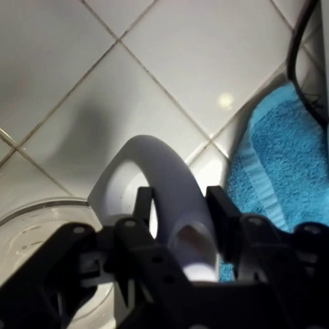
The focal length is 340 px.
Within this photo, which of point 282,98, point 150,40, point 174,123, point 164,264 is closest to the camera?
point 164,264

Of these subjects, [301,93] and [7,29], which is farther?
[301,93]

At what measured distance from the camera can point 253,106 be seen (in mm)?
299

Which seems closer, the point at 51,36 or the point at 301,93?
the point at 51,36

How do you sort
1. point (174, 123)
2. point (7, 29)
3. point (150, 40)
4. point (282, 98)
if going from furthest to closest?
point (282, 98), point (174, 123), point (150, 40), point (7, 29)

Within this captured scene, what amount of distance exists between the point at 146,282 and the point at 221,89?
0.22 metres

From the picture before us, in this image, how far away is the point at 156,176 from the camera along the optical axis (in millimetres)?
171

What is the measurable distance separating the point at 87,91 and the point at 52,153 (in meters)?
0.05

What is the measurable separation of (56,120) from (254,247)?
0.19m

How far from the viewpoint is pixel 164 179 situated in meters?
0.17

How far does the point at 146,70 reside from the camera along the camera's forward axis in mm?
261

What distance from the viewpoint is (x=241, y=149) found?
29.2 centimetres

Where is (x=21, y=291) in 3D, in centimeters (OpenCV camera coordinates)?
(-3.9, 3.5, 8.7)

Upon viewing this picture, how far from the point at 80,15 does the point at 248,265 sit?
209 millimetres

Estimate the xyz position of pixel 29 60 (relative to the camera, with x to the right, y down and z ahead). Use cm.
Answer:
(-9.7, -7.5, 23.1)

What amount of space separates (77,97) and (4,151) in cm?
6.8

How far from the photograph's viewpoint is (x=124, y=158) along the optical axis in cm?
21.2

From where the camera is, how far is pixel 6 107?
0.23 metres

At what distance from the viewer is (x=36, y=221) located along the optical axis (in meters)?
0.26

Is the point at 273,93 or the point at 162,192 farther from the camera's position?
the point at 273,93

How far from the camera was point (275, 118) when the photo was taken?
0.993ft

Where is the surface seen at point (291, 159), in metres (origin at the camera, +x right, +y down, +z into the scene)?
(0.110, -0.005, 0.313)

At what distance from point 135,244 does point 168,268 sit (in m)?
0.02
